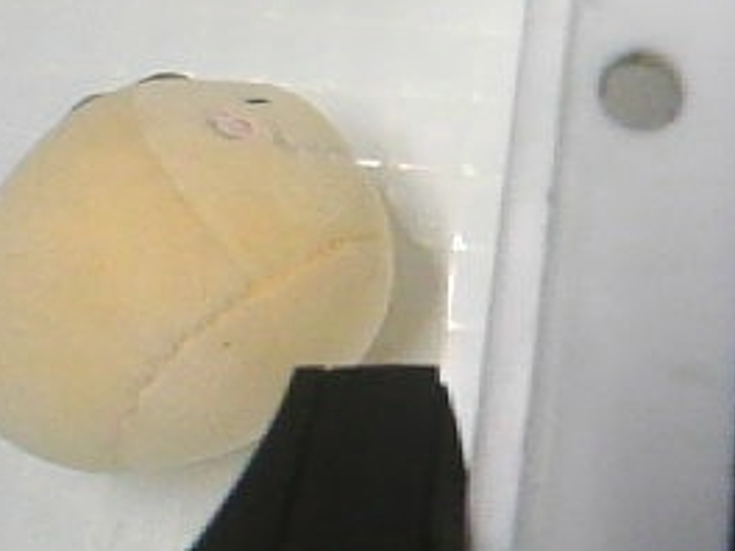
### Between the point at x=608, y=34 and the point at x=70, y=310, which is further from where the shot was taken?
The point at x=70, y=310 is more distant.

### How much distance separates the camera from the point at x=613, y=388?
Looks like 8.2 cm.

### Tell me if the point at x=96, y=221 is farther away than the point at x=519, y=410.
yes

